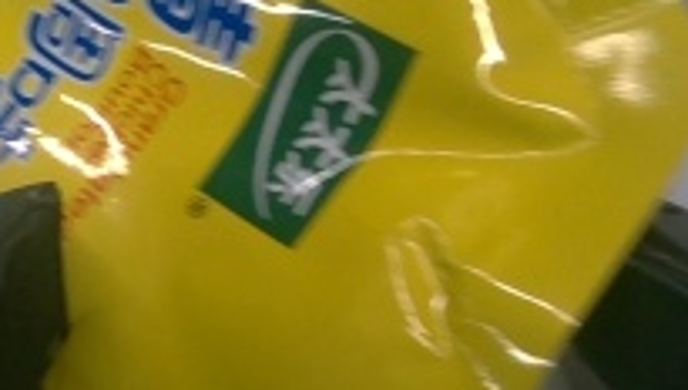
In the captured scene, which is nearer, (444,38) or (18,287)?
(18,287)

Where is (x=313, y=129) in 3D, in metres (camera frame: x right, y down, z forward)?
(-0.005, -0.010, 0.109)

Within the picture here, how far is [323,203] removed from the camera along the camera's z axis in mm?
106

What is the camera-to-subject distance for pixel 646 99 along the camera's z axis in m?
0.100

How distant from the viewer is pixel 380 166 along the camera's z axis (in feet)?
0.349

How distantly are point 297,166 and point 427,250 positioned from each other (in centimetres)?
2.3

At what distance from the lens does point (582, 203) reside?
3.66 inches

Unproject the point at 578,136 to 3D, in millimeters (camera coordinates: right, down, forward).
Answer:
(31, -8, 102)

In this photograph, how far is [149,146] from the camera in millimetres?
114

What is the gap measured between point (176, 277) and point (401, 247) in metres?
0.034

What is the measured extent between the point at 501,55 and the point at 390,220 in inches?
1.08

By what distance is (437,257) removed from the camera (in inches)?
3.93

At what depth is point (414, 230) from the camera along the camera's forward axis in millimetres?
102

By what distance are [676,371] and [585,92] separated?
3.9 centimetres

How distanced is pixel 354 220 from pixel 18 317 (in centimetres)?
4.7

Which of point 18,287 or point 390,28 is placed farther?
point 390,28

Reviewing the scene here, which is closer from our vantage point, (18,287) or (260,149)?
(18,287)

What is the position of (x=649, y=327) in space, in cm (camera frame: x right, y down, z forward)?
(3.2, 1.4, 8.3)

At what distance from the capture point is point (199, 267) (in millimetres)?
108

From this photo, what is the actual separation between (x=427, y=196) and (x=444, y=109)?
0.013 meters

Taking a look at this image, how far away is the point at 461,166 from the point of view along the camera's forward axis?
0.104m
